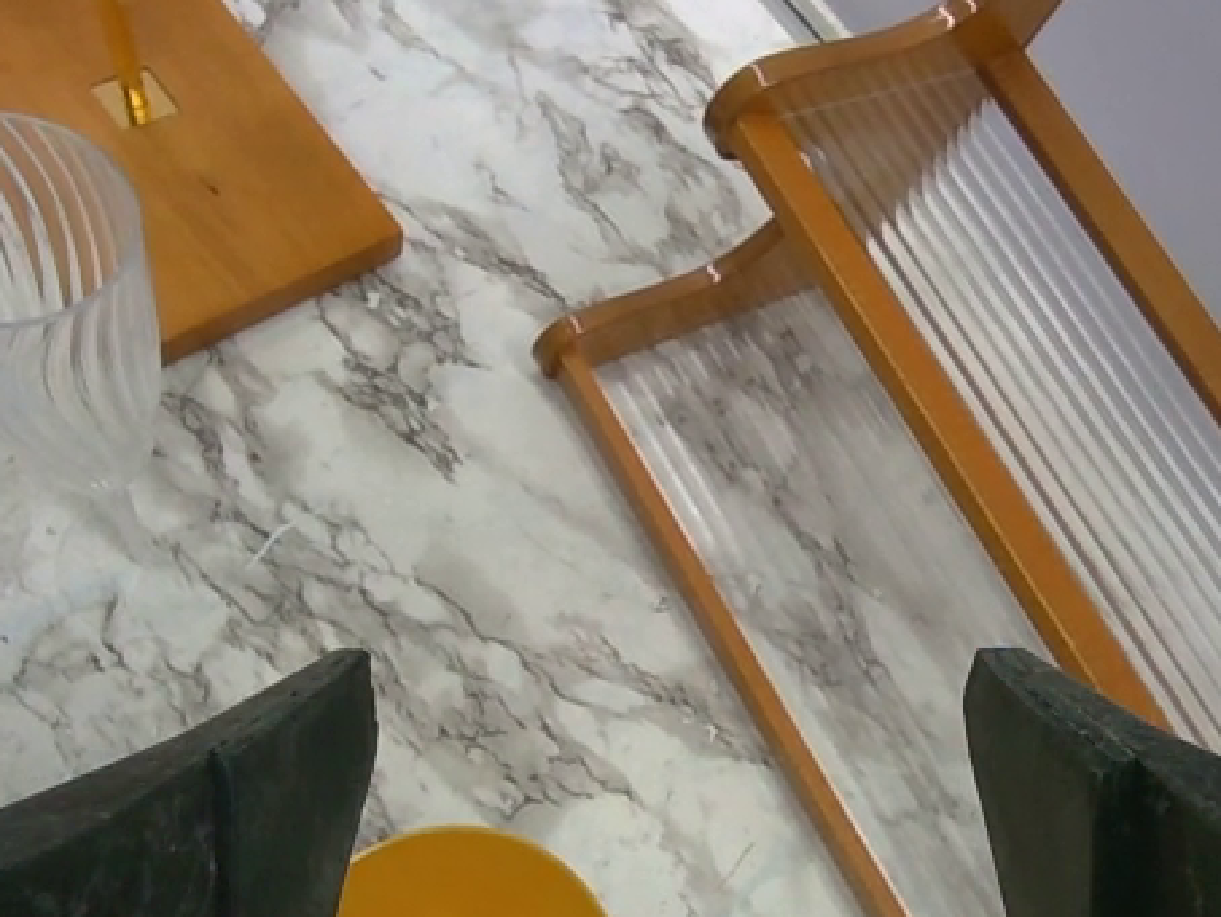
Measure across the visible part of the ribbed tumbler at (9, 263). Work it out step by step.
True span ≈ 7.7 cm
Opposite edges: (9, 114), (9, 442)
Span in the image = 442 − 114 = 328 px
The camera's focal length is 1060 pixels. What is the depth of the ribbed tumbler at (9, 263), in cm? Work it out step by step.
Distance from the camera = focal length × true span / span in the image = 1060 × 7.7 / 328 = 24.9 cm
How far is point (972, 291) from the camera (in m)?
0.565
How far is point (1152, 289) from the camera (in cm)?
39.4
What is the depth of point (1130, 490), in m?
0.566
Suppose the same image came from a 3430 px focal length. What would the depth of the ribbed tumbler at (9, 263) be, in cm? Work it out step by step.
Distance from the camera = focal length × true span / span in the image = 3430 × 7.7 / 328 = 80.5 cm
